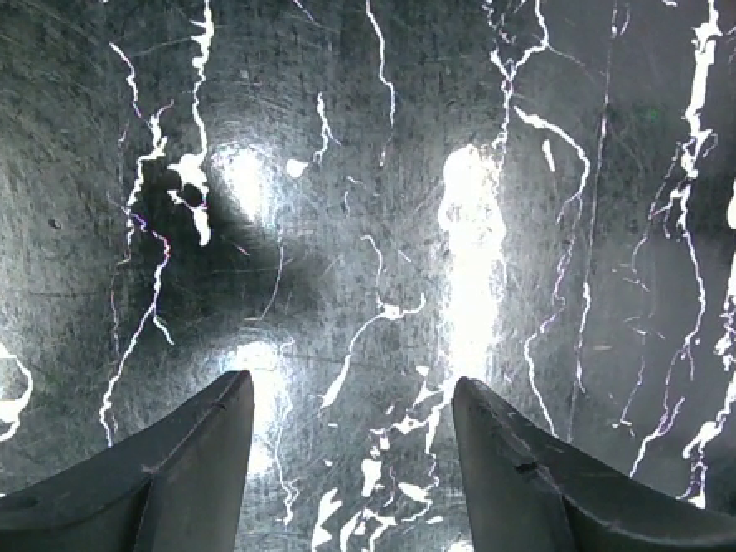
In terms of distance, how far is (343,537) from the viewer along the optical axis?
9.07 inches

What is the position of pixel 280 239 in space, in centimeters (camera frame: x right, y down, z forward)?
(-2.7, -1.1, 20.1)

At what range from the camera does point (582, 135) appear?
231mm

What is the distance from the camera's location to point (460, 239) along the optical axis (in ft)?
0.729

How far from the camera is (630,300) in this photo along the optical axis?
10.03 inches

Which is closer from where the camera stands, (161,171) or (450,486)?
(161,171)

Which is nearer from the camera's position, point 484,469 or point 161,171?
point 484,469

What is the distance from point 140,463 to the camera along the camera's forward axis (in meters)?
0.088

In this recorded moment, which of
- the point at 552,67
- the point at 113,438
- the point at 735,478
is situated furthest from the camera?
the point at 735,478

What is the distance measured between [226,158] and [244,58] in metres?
0.028

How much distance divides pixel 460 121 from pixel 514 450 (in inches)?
5.53

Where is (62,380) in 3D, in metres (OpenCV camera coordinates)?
(-0.089, 0.031, 0.186)

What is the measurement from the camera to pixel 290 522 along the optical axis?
222 millimetres

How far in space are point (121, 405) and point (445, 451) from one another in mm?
116

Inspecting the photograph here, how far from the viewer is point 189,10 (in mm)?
179

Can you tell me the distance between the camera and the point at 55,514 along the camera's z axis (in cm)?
6.6

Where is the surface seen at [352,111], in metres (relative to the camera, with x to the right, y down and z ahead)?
(-0.005, -0.050, 0.201)

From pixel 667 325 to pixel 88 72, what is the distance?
0.753 ft

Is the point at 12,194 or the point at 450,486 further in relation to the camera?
the point at 450,486

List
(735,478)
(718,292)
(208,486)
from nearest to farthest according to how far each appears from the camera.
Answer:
1. (208,486)
2. (718,292)
3. (735,478)

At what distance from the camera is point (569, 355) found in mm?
249

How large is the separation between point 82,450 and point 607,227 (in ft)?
0.645
